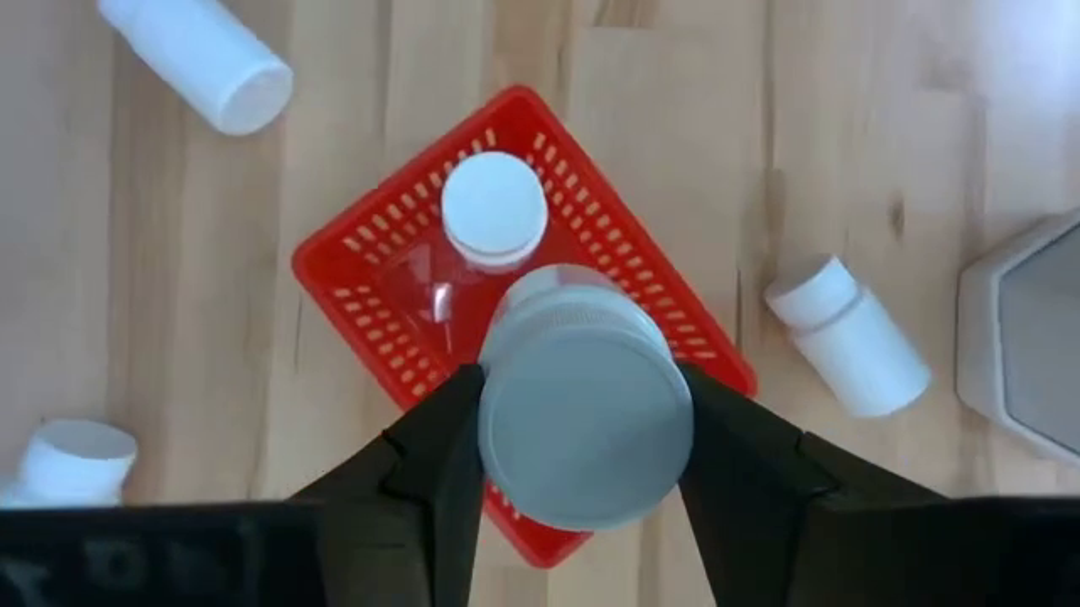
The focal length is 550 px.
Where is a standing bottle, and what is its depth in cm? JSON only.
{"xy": [493, 211], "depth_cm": 19.0}
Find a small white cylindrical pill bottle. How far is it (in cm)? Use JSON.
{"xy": [586, 413], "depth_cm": 8.9}
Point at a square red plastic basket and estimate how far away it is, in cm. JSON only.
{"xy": [363, 270], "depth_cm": 24.6}
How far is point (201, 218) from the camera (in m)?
0.252
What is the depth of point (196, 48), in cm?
21.7
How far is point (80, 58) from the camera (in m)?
0.249
